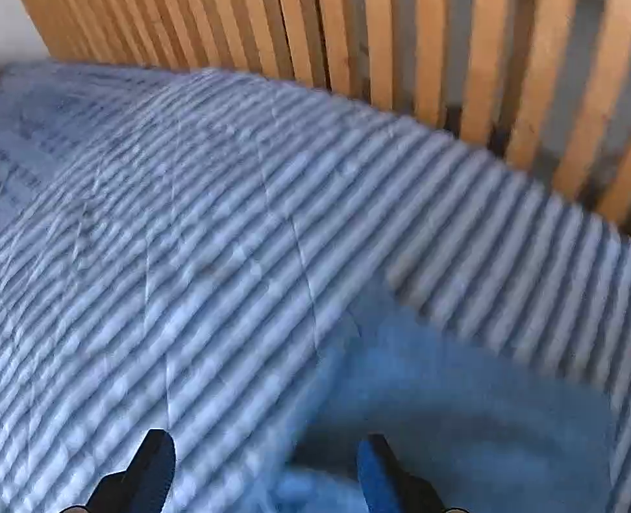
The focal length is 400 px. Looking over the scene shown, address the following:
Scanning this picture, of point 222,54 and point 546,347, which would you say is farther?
point 222,54

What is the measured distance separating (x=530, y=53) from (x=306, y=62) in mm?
281

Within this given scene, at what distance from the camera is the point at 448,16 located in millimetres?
318

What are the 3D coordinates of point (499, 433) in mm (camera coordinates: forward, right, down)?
(218, 122, 106)

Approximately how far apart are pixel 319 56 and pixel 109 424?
18.08 inches

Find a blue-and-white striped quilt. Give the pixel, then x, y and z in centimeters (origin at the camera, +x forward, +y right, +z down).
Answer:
[108,293], at (30.8, -17.6, 2.7)

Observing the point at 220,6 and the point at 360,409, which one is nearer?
the point at 360,409

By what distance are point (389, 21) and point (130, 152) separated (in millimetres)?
329

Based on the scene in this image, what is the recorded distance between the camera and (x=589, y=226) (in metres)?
0.314

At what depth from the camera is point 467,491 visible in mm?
198

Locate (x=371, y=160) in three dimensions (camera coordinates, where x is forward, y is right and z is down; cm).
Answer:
(37.8, 5.5, -9.3)

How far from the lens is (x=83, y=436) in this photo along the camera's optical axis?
0.761 ft

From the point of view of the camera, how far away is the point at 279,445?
0.745ft

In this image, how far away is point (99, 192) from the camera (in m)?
0.398

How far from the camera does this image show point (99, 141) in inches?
18.50

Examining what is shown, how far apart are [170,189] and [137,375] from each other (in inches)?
7.75

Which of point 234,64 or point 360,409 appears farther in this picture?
point 234,64

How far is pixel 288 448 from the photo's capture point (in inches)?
8.79
